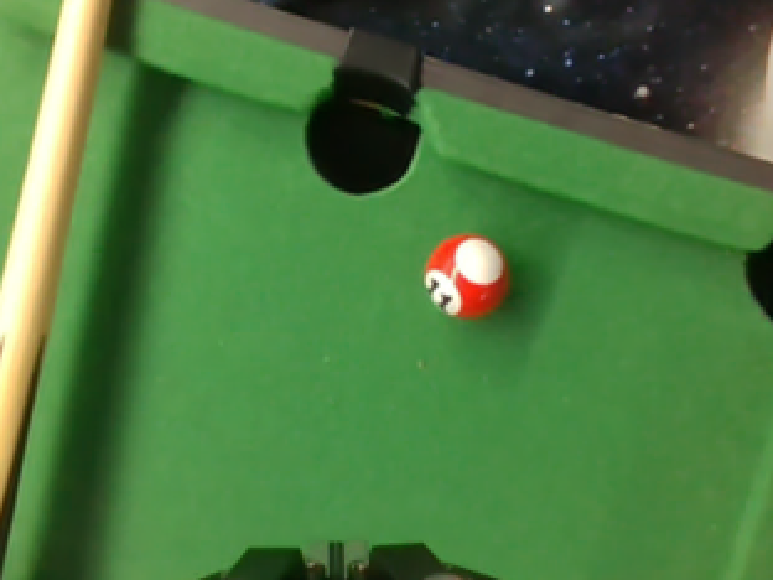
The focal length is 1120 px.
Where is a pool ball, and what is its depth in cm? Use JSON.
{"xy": [467, 271], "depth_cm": 32.1}
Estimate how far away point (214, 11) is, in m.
0.330
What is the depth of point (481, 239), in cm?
32.7
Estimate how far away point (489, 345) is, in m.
0.343
